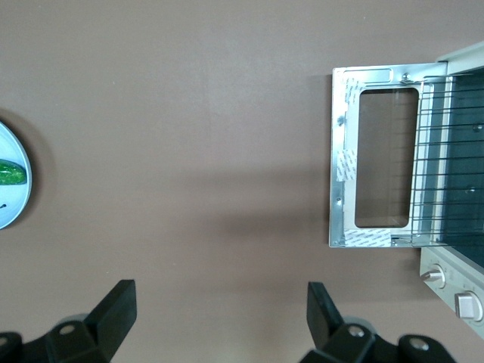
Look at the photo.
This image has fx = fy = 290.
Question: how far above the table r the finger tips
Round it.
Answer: approximately 14 inches

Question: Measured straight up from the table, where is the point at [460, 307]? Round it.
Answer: approximately 6 inches

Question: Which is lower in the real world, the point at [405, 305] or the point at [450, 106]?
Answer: the point at [405, 305]

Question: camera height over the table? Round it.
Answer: approximately 20 inches

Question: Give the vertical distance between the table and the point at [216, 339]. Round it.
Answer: approximately 0 inches

